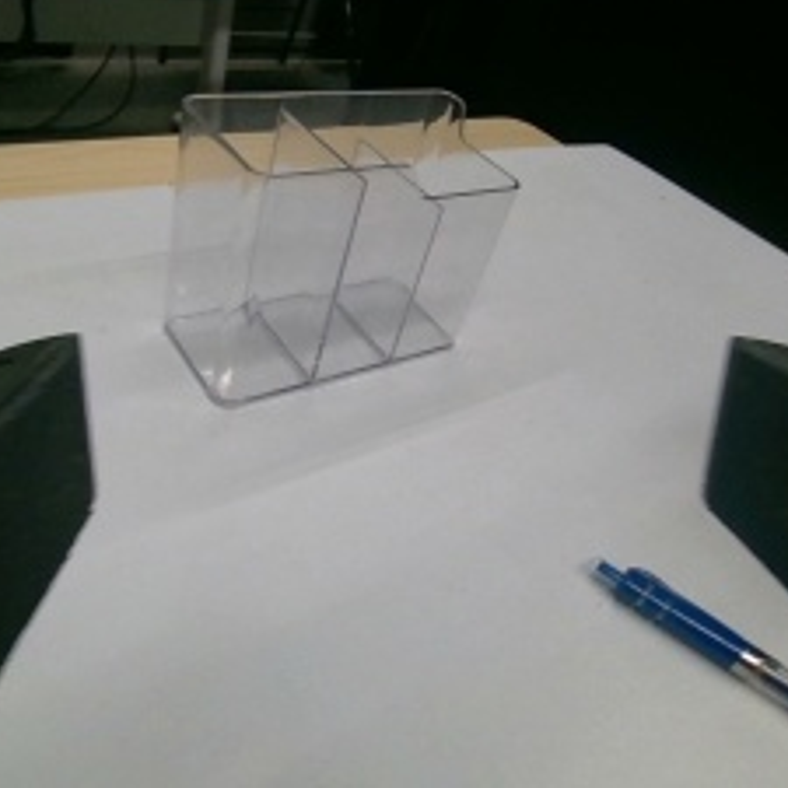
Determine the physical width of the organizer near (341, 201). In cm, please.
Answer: 13.2
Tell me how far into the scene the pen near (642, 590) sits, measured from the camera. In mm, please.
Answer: 266
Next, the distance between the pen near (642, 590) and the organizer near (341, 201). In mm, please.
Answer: 172
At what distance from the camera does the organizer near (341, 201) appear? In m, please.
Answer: 0.260
